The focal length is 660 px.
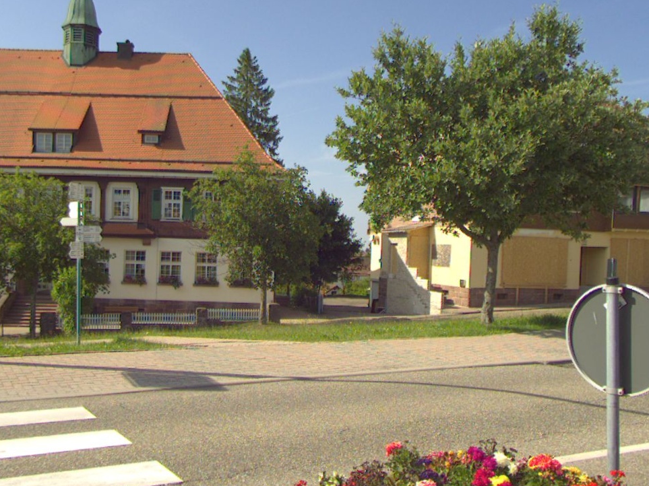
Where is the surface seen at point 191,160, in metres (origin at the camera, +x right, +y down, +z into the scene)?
(-7.82, -4.65, 38.15)

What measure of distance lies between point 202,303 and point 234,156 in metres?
10.1

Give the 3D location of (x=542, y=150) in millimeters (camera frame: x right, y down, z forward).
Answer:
(4049, -1665, 13206)

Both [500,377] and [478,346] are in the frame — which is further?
[478,346]

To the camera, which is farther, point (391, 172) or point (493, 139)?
point (391, 172)

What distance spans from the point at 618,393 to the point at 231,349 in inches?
265

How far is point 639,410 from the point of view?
24.0 feet

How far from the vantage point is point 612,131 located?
13.4 m

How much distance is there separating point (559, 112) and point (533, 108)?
0.64 meters

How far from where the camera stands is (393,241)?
43.0 meters

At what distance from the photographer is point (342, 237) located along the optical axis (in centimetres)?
6763

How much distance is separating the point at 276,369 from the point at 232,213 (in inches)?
843

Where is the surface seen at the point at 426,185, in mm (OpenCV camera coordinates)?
(1852, -1022, 12748)

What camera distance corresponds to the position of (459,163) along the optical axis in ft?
41.9

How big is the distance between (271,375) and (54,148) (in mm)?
34418

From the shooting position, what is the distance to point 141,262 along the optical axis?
38041 millimetres

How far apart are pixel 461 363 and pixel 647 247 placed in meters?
37.6

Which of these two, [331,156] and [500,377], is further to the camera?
[331,156]

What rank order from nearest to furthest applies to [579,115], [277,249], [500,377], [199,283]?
[500,377] < [579,115] < [277,249] < [199,283]

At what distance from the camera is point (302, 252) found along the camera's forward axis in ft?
104

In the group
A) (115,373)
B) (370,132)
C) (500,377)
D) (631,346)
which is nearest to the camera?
(631,346)

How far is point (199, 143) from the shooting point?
39399mm

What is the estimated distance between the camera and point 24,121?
39.0 metres
